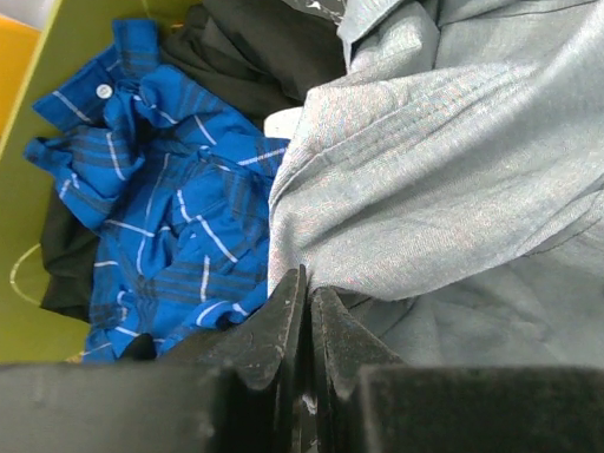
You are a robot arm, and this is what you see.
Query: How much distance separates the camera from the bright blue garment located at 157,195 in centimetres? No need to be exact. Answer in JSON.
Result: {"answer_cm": 39}
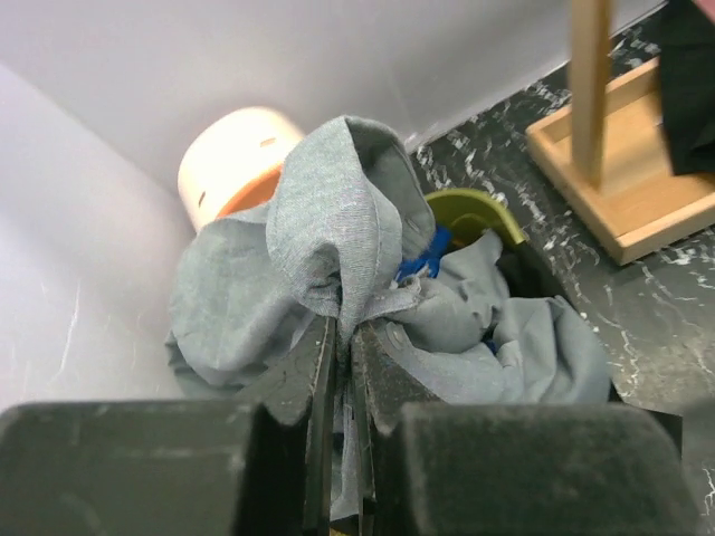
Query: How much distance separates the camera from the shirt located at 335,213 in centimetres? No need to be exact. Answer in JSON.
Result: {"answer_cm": 12}
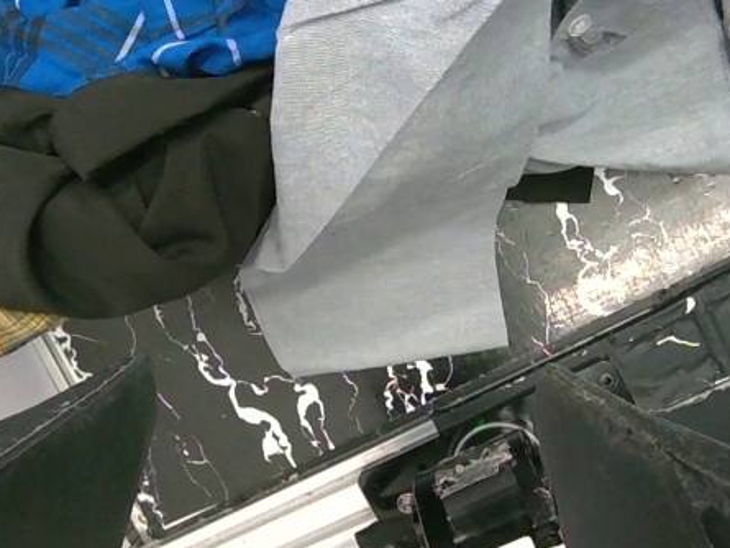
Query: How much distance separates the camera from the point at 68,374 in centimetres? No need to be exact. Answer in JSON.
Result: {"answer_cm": 50}
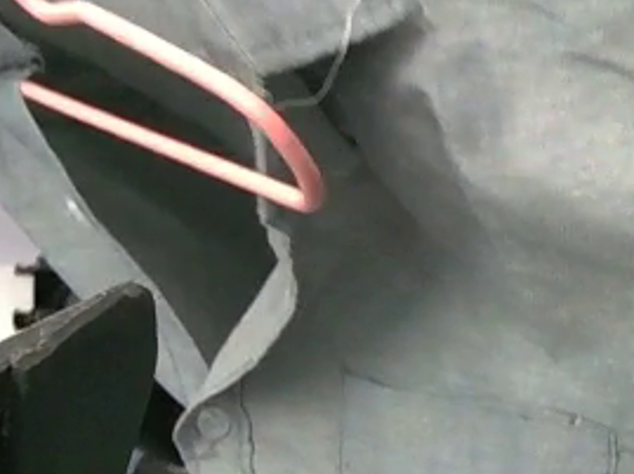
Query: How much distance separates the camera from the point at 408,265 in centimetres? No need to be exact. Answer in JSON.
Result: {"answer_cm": 26}
